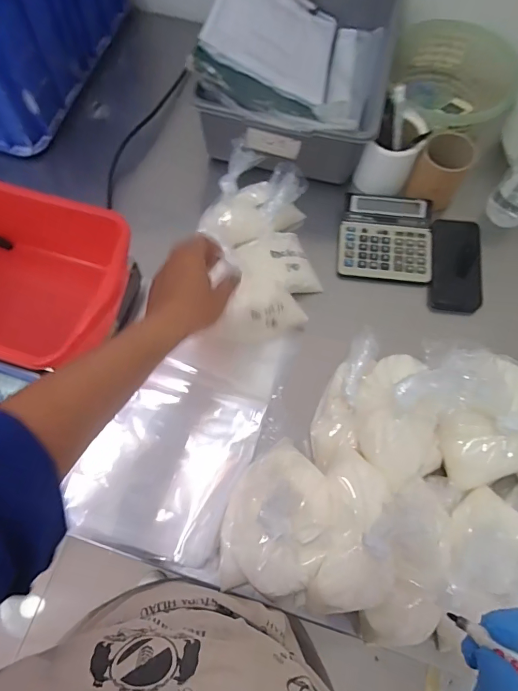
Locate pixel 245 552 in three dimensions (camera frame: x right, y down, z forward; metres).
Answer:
(-0.016, 0.241, 0.450)

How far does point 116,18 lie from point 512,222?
0.938 metres

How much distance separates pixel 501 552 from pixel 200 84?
2.603 ft

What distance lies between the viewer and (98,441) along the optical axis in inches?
21.36

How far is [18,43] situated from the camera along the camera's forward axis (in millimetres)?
731

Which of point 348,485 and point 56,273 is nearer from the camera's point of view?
point 348,485

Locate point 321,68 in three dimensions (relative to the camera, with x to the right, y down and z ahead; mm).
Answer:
(115, -513, 870)

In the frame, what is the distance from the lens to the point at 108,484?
1.767ft

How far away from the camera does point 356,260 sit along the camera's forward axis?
732mm

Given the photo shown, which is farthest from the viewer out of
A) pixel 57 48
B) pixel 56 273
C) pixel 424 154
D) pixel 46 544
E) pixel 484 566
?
pixel 57 48

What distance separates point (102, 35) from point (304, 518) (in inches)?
41.57

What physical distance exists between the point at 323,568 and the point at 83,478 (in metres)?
0.326

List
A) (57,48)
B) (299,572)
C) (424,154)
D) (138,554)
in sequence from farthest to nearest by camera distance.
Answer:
(57,48) → (424,154) → (138,554) → (299,572)

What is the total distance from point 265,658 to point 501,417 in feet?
1.226

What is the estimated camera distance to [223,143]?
2.548 ft

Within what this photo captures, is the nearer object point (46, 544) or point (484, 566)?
point (46, 544)

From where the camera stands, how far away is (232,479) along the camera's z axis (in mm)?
534

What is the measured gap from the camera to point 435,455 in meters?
0.538

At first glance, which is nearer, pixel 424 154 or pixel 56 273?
pixel 56 273

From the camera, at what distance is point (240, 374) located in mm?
617

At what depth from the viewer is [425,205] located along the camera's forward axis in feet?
2.523

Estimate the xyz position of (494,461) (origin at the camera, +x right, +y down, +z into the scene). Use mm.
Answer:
(286, 146, 506)

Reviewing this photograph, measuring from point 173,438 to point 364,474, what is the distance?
0.275 m
